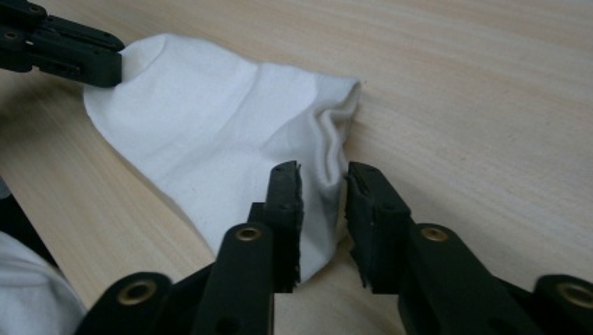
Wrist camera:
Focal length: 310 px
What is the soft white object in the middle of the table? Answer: It is a piece of white cloth, folded or bunched at one end.
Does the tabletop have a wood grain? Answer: Yes, a light wood grain.
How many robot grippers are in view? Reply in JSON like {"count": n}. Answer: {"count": 2}
Depth of the spot at (x=248, y=116) from the viewer? No need to be exact. Answer in a sentence. Answer: I'd estimate 14 cm.
Are the camera and the spot at (x=211, y=133) less than 29 cm apart? Yes or no? Answer: Yes.
